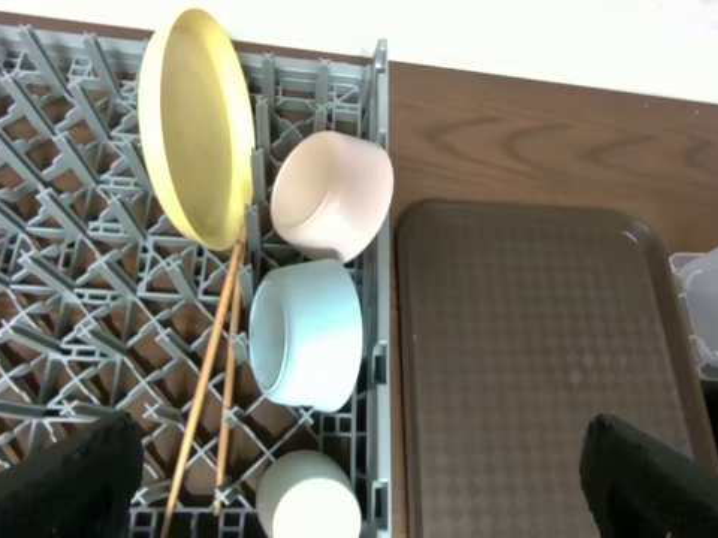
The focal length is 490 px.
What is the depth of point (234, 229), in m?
0.425
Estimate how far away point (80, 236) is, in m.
0.436
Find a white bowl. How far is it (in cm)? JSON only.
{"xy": [328, 195], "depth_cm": 37.4}
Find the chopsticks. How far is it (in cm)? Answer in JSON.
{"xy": [229, 374], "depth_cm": 40.2}
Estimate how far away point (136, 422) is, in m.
0.398
